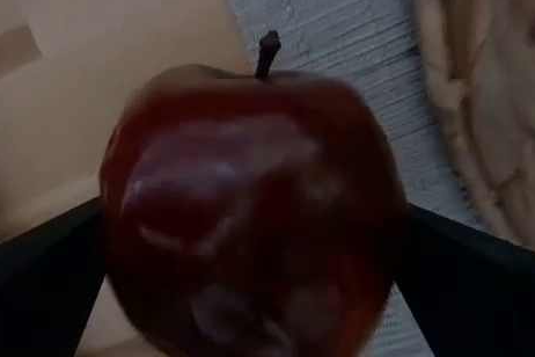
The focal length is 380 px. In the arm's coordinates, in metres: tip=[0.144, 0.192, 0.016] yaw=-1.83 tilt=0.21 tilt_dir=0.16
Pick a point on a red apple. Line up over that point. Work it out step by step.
Red apple: pixel (256, 206)
Going straight down, the gripper lands at: (253, 217)
Error right in the image ≈ 0.000 m
Error up in the image ≈ 0.015 m
Image right, in the arm's axes = (cos(yaw), sin(yaw)) = (cos(-1.83), sin(-1.83)) = (-0.256, -0.967)
Image up, in the arm's axes = (-sin(yaw), cos(yaw)) = (0.967, -0.256)
Move = error right × image right + error up × image up = 0.000 × (-0.256, -0.967) + 0.015 × (0.967, -0.256) = (0.015, -0.004) m
Target = tip + move = (0.144, 0.192) + (0.015, -0.004) = (0.159, 0.188) m
Length of the move = √(0.015² + (-0.004)²) = 0.016 m
Lined up to begin with (within 0.02 m)? 0.016 < 0.02, so yes
